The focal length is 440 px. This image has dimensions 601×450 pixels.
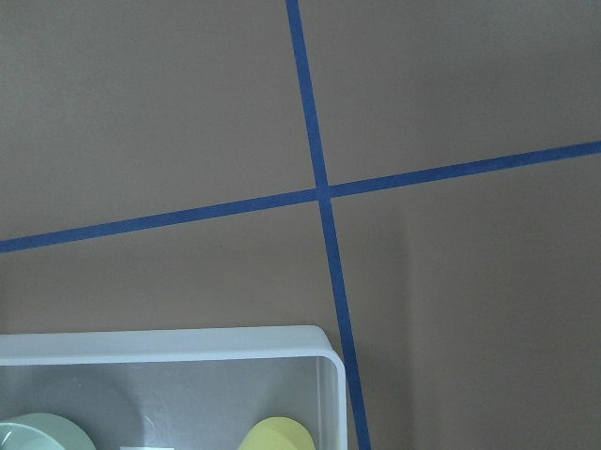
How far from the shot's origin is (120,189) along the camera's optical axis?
1.168ft

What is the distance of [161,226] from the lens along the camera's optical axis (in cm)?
35.5

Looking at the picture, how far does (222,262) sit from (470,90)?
24.1 centimetres

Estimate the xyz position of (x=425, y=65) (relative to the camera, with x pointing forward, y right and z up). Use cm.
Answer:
(34.6, 9.9, 12.9)

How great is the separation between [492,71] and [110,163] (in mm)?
315

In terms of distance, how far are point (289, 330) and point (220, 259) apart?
0.264 feet

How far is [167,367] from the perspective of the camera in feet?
1.159

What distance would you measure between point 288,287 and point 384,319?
8.0 cm

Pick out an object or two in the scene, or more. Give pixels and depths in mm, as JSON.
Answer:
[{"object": "green cup", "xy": [38, 433], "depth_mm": 355}]

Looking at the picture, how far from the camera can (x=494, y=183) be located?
34.4cm

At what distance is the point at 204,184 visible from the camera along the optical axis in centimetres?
35.3

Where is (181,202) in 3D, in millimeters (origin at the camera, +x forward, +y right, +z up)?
(354, -97, 20)

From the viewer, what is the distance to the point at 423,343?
0.347 m

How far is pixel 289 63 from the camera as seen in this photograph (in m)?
0.350

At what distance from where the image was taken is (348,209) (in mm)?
349
